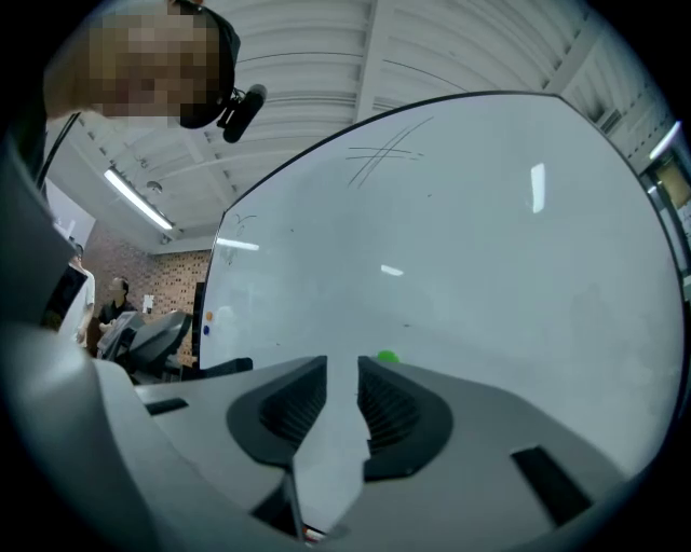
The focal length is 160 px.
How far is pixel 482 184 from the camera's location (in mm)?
167

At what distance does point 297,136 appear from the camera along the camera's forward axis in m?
1.240

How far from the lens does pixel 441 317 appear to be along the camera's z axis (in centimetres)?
15.8

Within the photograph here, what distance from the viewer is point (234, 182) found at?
1.655m

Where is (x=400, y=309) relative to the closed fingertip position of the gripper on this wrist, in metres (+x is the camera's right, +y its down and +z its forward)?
(0.069, -0.012, 0.073)

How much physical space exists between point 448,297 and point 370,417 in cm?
14.0

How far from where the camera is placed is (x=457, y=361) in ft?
0.452

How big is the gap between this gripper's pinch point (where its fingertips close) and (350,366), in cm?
10.1

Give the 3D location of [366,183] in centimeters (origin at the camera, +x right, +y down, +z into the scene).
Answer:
(3.5, -15.3, 25.2)

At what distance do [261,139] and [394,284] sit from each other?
1888 millimetres

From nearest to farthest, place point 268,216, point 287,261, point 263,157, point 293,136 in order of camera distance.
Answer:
point 287,261
point 268,216
point 293,136
point 263,157

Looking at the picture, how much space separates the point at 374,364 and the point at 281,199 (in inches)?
15.49

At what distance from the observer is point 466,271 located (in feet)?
0.514

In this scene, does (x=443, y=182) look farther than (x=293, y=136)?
No

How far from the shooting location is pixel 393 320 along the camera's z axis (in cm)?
18.0

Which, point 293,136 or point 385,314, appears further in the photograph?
point 293,136

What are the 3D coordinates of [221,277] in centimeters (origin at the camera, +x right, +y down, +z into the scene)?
(-35.8, 0.9, 40.7)

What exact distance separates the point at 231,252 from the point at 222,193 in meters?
1.874

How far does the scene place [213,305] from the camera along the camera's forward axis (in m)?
0.398

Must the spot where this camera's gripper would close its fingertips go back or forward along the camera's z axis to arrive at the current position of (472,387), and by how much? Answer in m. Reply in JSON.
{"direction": "back", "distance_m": 0.051}

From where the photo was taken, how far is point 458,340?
0.144 meters

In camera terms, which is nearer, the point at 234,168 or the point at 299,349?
the point at 299,349

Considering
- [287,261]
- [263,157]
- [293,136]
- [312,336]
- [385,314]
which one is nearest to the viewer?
[385,314]

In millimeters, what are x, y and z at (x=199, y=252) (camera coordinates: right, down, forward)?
(-2473, -369, 2204)

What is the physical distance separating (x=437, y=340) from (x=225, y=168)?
2.353 m

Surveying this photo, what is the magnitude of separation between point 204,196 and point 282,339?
266.3cm

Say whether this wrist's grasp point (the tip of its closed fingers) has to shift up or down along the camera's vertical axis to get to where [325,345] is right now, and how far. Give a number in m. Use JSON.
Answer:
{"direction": "down", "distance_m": 0.043}
